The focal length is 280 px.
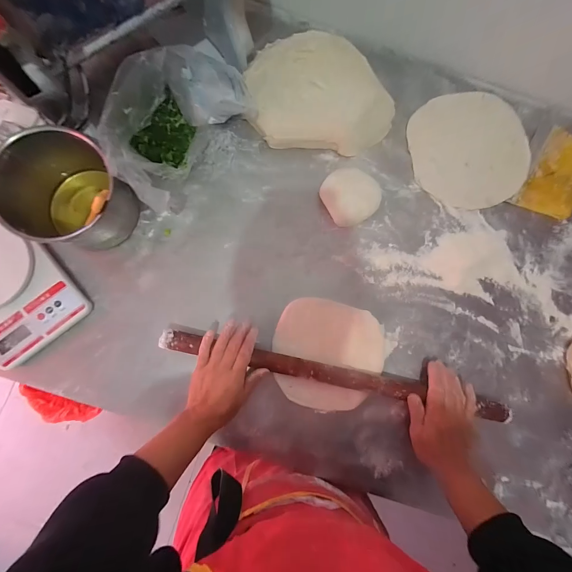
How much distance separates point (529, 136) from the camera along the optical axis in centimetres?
54.5

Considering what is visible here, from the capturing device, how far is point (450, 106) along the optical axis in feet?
1.68

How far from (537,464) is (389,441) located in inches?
10.53

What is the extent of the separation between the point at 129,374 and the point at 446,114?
2.350ft

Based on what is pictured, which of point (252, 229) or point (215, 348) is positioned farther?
point (252, 229)

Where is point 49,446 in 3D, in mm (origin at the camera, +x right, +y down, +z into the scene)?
(-943, 640, 1107)

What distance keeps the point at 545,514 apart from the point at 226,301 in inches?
25.04

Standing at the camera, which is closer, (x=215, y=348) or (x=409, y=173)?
(x=215, y=348)

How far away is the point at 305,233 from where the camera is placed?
0.49 metres

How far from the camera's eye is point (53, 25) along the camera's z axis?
0.37 metres

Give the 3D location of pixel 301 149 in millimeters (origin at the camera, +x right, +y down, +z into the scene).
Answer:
(28, -251, 509)

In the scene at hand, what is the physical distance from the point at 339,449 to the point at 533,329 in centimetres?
41.3

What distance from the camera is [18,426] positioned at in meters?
1.07

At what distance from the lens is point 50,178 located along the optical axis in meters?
0.42

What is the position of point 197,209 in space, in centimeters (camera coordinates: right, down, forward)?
(-15.4, -13.3, 48.5)

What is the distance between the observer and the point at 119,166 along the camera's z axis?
35.3 centimetres

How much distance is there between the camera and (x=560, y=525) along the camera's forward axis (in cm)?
45.8

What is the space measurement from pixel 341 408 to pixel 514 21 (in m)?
0.90

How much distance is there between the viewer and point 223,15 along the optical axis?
420mm

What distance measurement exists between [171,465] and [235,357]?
0.487 ft
